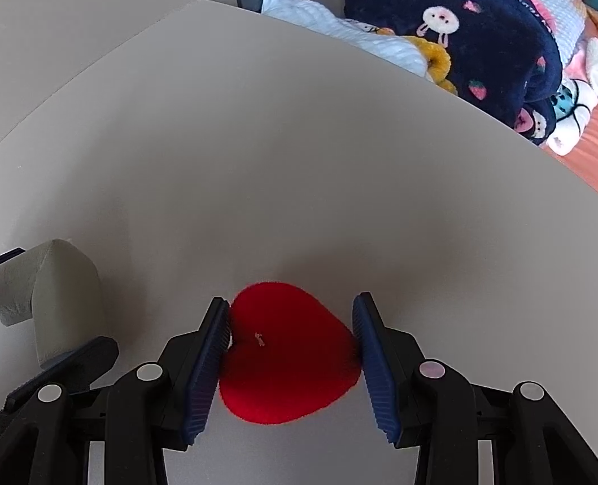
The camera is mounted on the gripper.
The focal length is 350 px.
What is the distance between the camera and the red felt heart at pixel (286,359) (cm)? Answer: 10.1 cm.
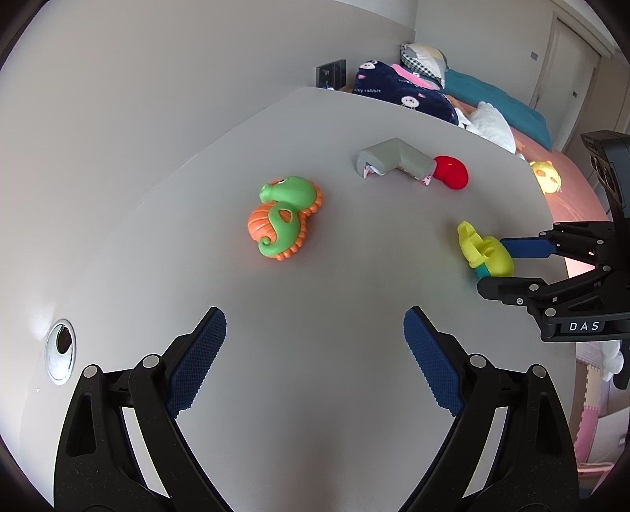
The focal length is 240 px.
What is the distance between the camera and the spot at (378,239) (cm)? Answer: 19.4 cm.
